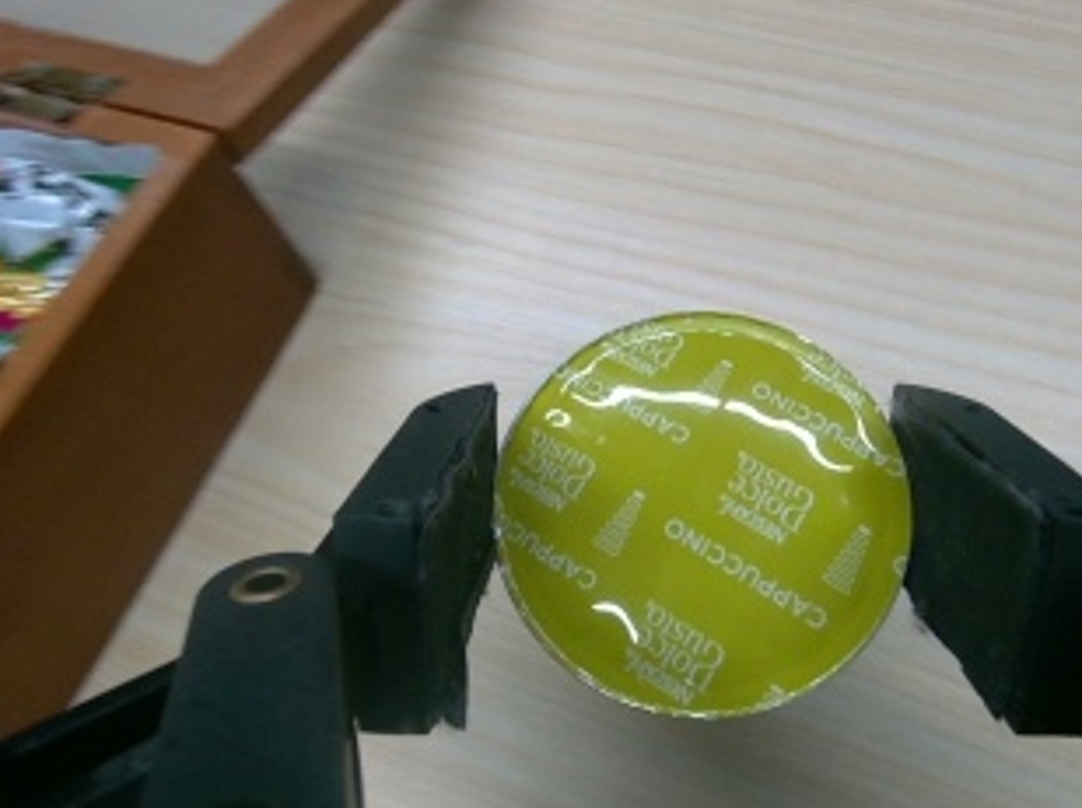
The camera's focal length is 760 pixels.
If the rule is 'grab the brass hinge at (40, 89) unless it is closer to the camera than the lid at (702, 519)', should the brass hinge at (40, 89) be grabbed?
yes
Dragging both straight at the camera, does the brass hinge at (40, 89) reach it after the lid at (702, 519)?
yes
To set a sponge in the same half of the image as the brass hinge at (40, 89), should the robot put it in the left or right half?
left
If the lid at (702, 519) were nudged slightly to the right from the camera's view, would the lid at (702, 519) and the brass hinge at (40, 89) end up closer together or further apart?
further apart
